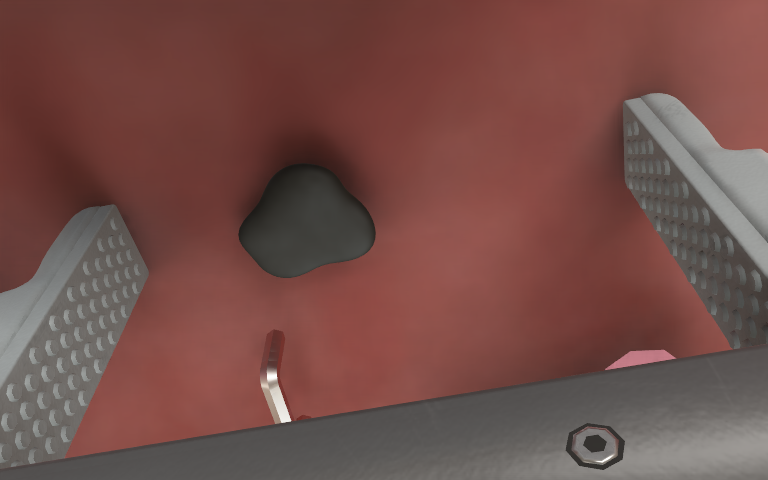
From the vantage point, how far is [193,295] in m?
0.167

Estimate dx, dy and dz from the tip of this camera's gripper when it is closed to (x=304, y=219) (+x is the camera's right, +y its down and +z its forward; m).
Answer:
(-0.014, 0.006, -0.007)

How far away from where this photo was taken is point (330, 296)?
168 millimetres

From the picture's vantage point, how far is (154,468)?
0.219 ft

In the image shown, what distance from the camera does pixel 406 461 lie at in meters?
0.061

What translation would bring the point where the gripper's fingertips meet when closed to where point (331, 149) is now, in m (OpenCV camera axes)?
(-0.008, -0.009, -0.006)

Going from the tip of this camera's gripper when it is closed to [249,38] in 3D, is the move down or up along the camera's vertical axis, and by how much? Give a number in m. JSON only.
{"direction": "up", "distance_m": 0.029}

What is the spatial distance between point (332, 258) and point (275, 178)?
0.021m

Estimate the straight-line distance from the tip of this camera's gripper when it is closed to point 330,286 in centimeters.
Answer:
2.8

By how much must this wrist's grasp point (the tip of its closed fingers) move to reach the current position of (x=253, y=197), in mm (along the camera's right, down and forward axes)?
(-26, 1, 0)

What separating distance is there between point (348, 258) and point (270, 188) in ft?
0.074

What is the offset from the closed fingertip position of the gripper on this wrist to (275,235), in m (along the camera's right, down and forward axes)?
(-0.020, 0.010, -0.003)

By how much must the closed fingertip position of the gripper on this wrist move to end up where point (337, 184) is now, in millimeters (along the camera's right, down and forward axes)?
(-6, -1, -10)

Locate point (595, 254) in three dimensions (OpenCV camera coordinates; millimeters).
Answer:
(50, 3, 162)

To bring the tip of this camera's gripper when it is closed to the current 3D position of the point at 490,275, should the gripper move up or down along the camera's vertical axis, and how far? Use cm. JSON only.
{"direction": "down", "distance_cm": 1.9}

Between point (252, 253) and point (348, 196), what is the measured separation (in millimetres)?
27

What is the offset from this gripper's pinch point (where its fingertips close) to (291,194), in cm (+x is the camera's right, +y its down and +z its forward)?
(-1.6, 0.1, -1.0)

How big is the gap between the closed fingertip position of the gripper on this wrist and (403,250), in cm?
1.7

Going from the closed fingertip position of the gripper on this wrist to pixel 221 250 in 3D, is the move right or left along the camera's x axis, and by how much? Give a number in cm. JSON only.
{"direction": "left", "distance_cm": 3.5}

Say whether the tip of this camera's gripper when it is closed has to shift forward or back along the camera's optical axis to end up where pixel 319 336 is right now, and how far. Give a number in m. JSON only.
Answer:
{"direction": "forward", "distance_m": 0.023}
